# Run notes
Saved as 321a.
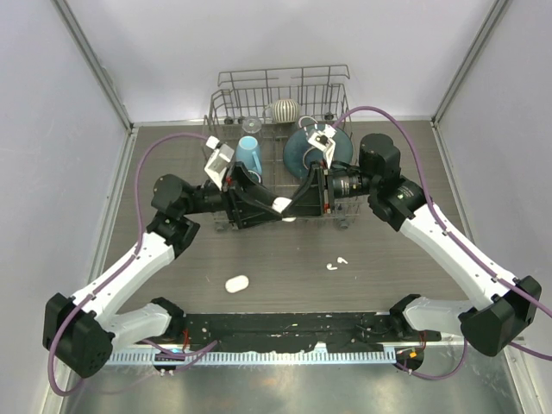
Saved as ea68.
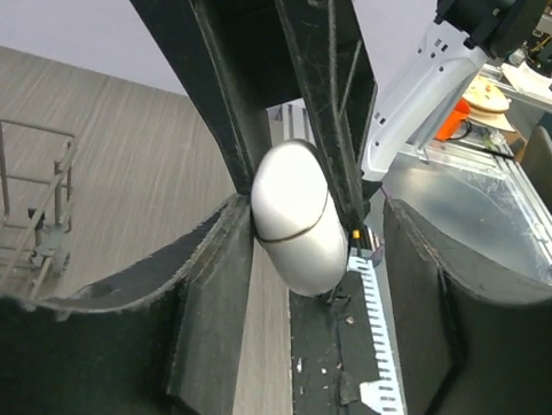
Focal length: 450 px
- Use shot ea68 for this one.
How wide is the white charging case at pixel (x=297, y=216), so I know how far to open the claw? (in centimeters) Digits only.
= 2.6
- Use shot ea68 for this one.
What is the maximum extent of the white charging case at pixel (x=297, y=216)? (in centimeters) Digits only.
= 5.1
